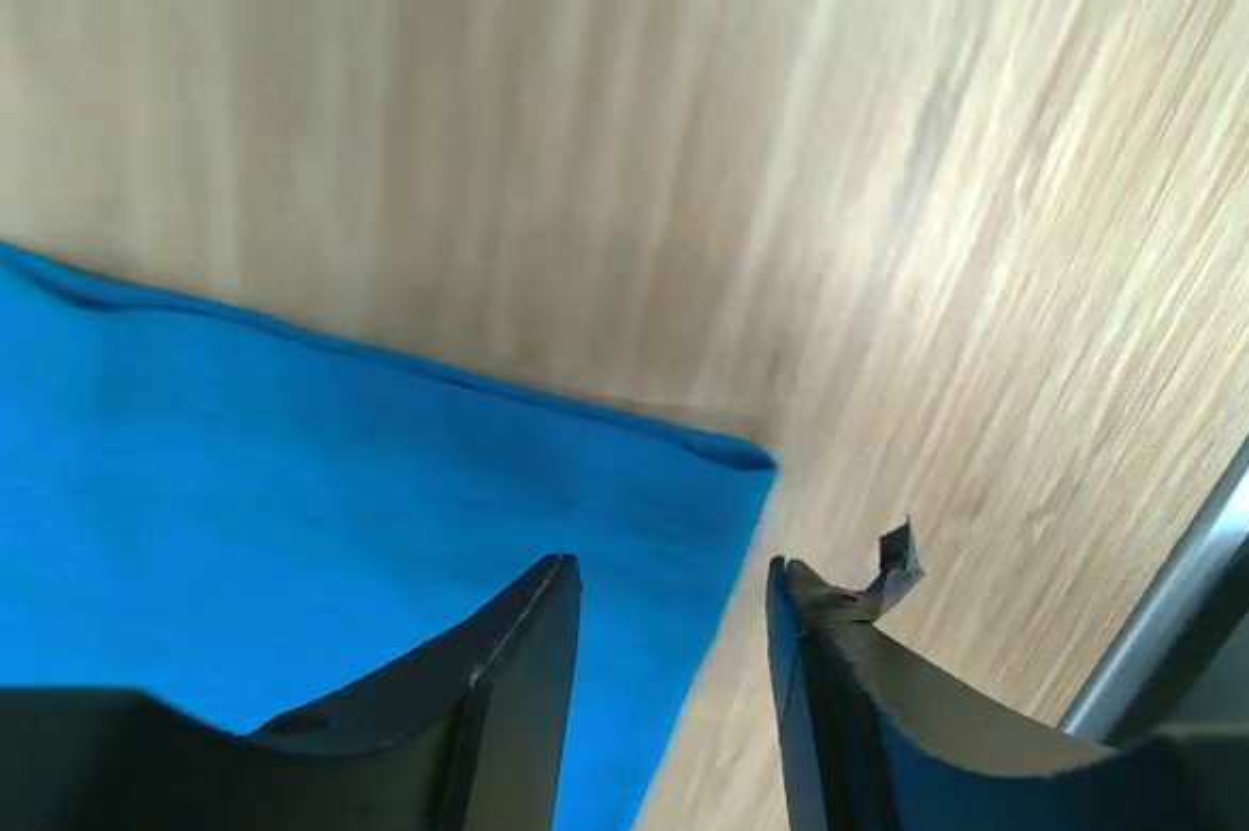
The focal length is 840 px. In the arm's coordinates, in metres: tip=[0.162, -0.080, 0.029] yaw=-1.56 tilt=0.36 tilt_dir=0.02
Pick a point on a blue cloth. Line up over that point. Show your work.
Blue cloth: pixel (252, 503)
Spot straight below the gripper: (671, 523)
Error right in the image ≈ -0.080 m
Error up in the image ≈ 0.006 m
Image right, in the arm's axes = (cos(yaw), sin(yaw)) = (cos(-1.56), sin(-1.56)) = (0.011, -1.000)
Image up, in the arm's axes = (-sin(yaw), cos(yaw)) = (1.000, 0.011)
Move = error right × image right + error up × image up = -0.080 × (0.011, -1.000) + 0.006 × (1.000, 0.011) = (0.005, 0.080) m
Goal = tip + move = (0.162, -0.080) + (0.005, 0.080) = (0.167, 0.000) m
Distance to move = √(0.005² + 0.080²) = 0.080 m
Lined up already (within 0.02 m)? 0.080 ≥ 0.02, so no
